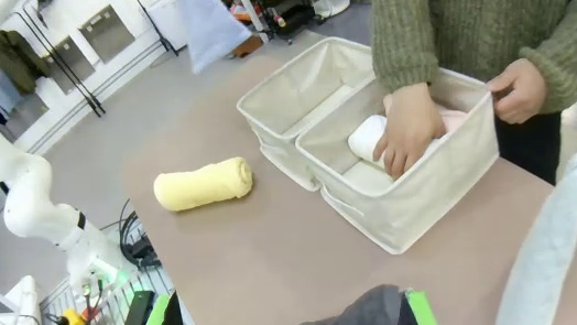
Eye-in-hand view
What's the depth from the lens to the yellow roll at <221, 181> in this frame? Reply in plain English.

Along the camera's viewing axis, the yellow roll at <221, 181> is 0.81 m out.

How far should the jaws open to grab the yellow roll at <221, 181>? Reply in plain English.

The yellow roll at <221, 181> is approximately 0.07 m in width.

